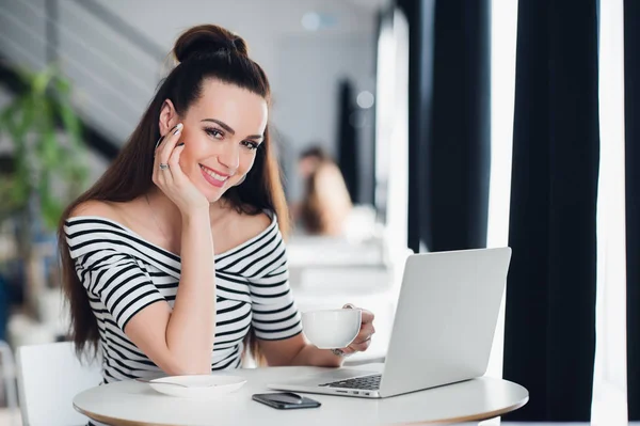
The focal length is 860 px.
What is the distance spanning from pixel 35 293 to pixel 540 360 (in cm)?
473

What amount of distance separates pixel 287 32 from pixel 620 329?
8.63 m

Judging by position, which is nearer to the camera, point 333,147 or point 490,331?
point 490,331

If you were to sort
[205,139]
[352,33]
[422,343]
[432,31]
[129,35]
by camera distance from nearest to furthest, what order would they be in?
[422,343] < [205,139] < [432,31] < [129,35] < [352,33]

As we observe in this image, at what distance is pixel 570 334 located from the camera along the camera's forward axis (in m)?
1.77

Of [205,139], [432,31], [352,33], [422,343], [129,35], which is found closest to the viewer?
[422,343]

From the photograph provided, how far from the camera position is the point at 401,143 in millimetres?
4941

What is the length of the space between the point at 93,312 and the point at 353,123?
7577 mm

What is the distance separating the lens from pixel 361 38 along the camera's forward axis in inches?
410

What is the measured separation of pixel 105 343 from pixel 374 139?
22.2 ft

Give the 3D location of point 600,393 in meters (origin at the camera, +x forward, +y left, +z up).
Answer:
(1.81, -0.59, -0.38)

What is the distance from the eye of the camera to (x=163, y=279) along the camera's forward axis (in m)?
1.79

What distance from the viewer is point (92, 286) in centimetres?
168

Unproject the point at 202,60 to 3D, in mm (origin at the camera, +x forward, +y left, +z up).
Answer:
(1803, 246, 319)

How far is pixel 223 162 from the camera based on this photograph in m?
1.71

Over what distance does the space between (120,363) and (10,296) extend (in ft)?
19.2

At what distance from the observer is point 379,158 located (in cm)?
751

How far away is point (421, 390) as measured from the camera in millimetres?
1425

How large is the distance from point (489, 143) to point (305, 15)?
783cm

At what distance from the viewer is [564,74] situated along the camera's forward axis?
1.75 meters

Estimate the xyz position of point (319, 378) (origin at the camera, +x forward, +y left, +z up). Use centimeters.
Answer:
(159, 0, -30)

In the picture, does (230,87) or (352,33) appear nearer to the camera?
(230,87)
